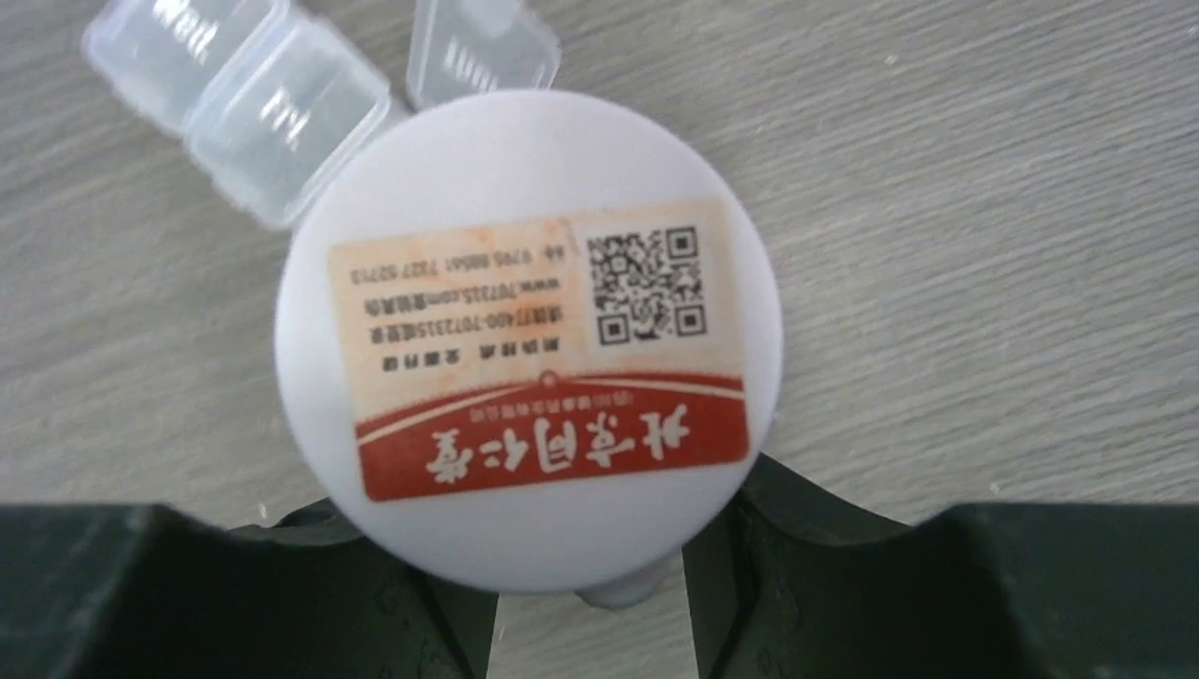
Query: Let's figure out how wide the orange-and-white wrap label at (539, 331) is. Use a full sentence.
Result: From the image, the width of the orange-and-white wrap label at (539, 331) is estimated at 28 millimeters.
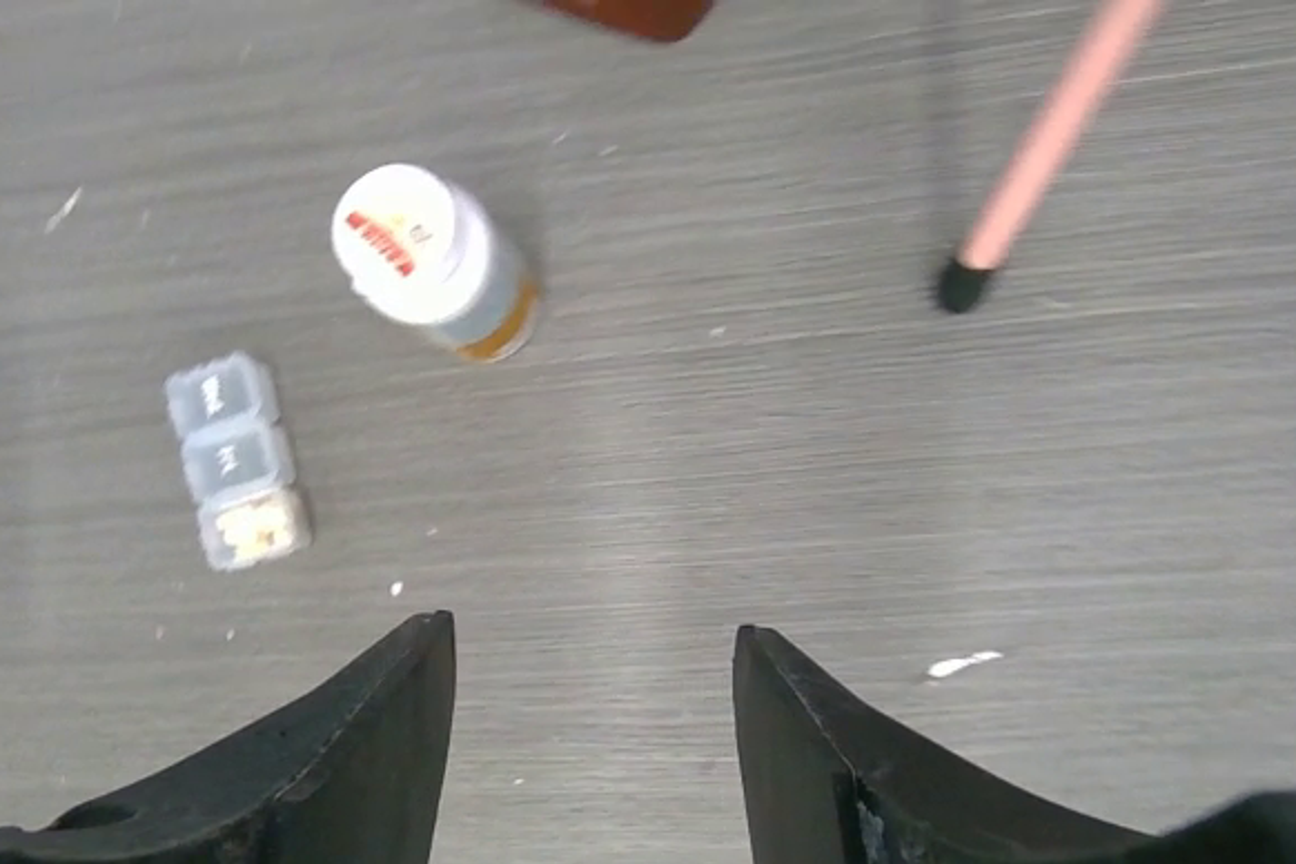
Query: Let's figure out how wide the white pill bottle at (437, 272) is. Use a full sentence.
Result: From the image, the width of the white pill bottle at (437, 272) is estimated at 49 millimeters.
